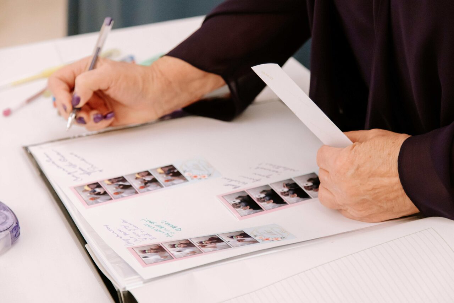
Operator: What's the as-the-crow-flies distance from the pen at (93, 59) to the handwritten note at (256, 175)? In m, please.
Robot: Roughly 0.234 meters
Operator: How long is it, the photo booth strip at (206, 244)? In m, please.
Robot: Roughly 0.134 meters
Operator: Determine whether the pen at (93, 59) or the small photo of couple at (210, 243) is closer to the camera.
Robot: The small photo of couple
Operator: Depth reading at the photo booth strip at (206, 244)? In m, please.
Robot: Roughly 0.641 meters
